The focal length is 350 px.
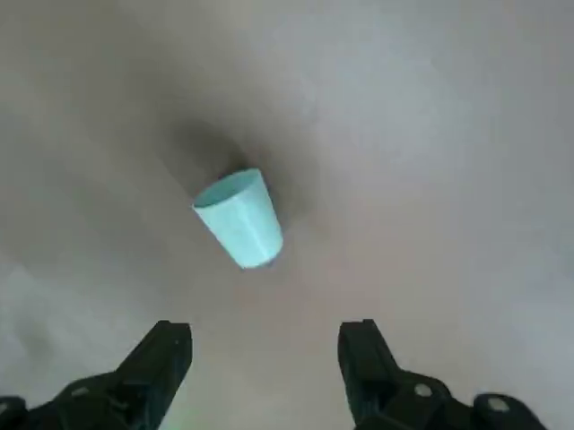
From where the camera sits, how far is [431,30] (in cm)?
32.0

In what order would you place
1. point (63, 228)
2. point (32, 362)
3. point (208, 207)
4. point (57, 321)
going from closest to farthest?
1. point (208, 207)
2. point (63, 228)
3. point (57, 321)
4. point (32, 362)

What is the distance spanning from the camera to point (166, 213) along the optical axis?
40.2 cm

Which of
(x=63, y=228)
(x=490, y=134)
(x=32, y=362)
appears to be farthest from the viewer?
(x=32, y=362)

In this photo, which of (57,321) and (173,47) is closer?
(173,47)

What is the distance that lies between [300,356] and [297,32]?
1.276 feet

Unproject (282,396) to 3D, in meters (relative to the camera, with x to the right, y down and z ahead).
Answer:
(-0.011, 0.255, 0.493)

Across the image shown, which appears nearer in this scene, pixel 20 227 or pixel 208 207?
pixel 208 207

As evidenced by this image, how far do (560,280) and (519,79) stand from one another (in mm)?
240

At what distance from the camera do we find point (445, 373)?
0.461 m

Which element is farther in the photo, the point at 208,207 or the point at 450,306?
the point at 450,306

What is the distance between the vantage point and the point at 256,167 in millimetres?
376

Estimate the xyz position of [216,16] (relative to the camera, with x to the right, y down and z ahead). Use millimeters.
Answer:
(-69, -192, 326)

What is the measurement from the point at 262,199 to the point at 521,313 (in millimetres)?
349

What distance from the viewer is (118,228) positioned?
0.413m

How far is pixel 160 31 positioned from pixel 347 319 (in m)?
0.383

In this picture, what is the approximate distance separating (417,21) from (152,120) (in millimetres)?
278

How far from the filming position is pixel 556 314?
1.376 ft

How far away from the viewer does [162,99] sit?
1.169 ft

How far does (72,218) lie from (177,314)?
0.175 metres

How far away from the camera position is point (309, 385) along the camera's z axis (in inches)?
19.02

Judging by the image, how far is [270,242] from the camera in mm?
349

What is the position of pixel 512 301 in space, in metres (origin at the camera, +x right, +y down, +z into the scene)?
(0.270, 0.100, 0.416)
